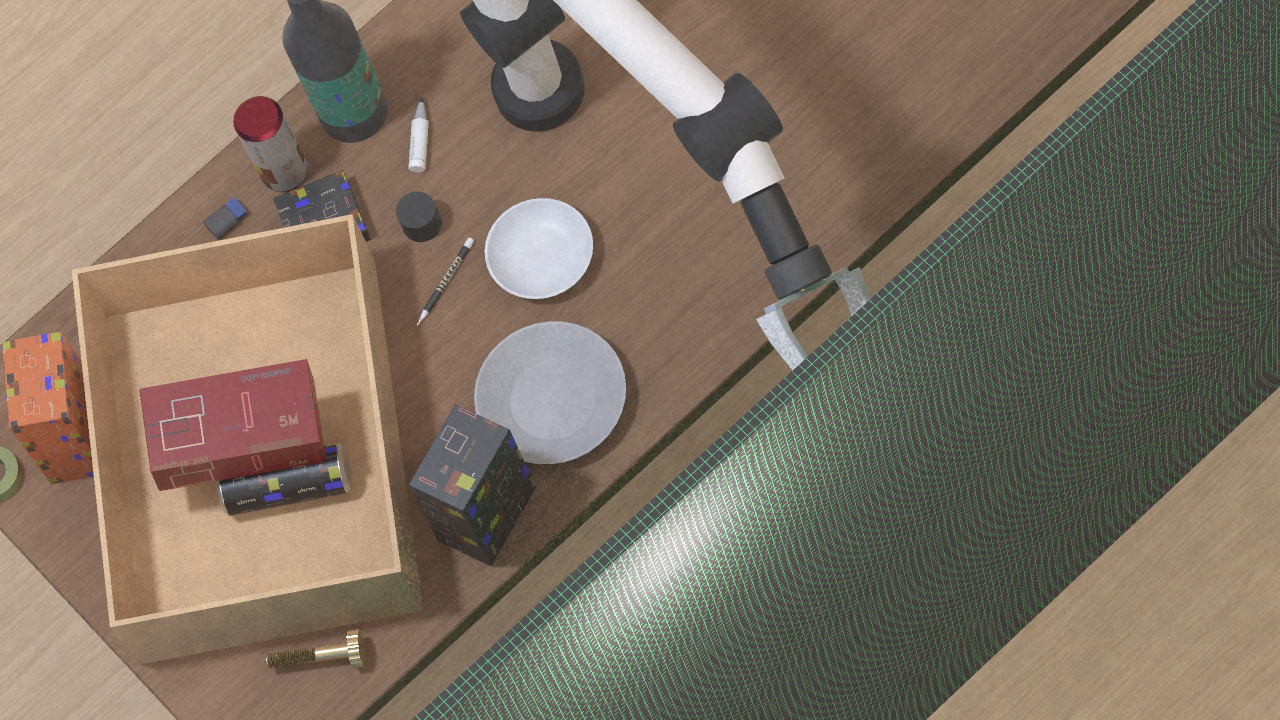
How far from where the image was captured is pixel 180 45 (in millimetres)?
5573

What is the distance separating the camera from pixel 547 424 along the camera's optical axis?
4.449 metres

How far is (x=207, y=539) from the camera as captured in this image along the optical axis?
14.612 feet

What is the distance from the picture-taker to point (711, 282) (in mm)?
4488

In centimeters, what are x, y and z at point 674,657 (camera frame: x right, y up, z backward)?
(3.5, -29.9, -430.4)

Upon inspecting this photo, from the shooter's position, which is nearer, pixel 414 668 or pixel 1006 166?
pixel 414 668

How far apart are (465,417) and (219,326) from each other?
385mm

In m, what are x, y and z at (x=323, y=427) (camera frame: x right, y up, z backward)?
(-0.331, -0.071, -4.484)

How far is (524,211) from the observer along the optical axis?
453.2 cm

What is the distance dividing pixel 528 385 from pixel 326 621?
32.7cm

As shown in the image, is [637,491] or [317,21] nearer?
[317,21]

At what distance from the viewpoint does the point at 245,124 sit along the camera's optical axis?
14.709ft

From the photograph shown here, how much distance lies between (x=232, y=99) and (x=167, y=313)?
1015mm

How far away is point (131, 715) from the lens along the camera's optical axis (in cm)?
523.0

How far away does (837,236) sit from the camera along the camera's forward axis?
14.725ft

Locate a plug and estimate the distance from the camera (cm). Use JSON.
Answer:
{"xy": [225, 218], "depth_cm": 457.8}

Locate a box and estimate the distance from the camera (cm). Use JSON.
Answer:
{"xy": [472, 485], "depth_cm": 425.9}

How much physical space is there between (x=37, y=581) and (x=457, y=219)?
1.030 m

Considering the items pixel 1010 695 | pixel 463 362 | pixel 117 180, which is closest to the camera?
pixel 463 362
